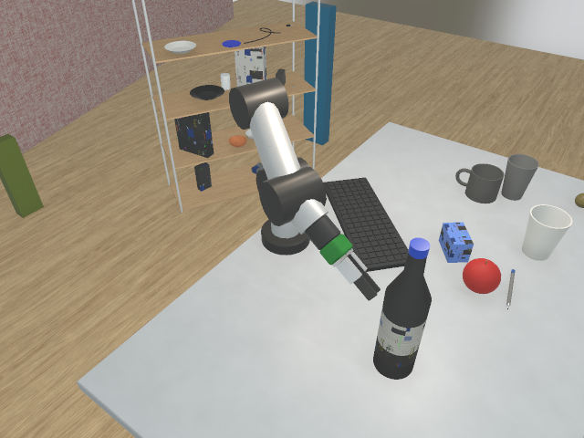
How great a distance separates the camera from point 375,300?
102.1 cm

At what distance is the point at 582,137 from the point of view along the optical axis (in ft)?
11.297

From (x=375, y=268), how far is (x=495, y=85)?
371.3 centimetres

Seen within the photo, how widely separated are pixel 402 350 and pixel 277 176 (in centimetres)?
39.5

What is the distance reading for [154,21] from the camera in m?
4.312

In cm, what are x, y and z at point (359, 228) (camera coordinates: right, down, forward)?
(16.8, 2.4, 118.4)

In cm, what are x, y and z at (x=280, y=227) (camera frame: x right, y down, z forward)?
(-2.7, 2.0, 110.8)

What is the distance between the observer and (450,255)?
3.596 feet

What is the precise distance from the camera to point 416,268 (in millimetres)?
725

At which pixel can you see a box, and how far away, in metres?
(455, 243), 1.078 metres

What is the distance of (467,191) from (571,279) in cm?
35.5

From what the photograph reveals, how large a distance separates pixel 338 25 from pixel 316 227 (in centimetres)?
517.6

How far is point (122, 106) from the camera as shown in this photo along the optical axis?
3840 millimetres

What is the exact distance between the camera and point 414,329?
0.783 meters

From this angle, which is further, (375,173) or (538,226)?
(375,173)

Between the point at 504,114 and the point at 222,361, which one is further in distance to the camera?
the point at 504,114

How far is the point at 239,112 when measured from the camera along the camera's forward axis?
1026mm

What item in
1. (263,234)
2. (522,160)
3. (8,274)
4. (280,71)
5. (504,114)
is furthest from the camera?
(504,114)
